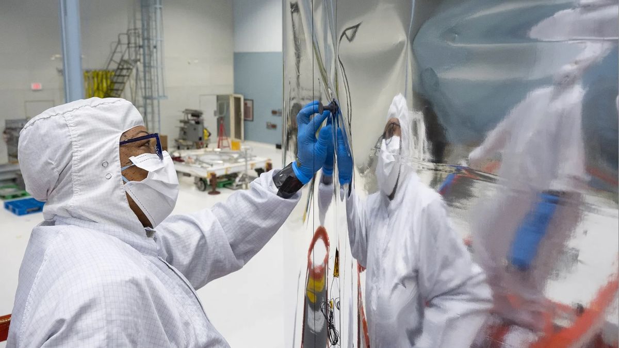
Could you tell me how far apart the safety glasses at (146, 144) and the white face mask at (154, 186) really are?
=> 0.11m.
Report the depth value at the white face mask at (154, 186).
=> 2.16m.
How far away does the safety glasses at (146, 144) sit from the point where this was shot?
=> 2.17m.
